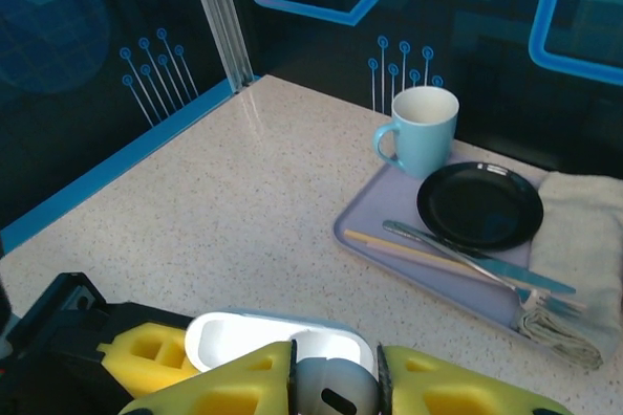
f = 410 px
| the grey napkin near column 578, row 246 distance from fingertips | 44.7 cm |
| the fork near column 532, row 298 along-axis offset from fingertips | 26.5 cm |
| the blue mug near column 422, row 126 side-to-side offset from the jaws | 10.2 cm right |
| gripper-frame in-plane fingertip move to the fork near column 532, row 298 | 19.7 cm right; 18.6 cm down |
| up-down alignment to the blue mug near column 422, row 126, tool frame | 5.0 cm down |
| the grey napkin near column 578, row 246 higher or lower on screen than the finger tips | higher |
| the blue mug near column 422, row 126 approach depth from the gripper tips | 41.7 cm |
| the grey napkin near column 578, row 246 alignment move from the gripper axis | 26.7 cm right; 16.0 cm down |
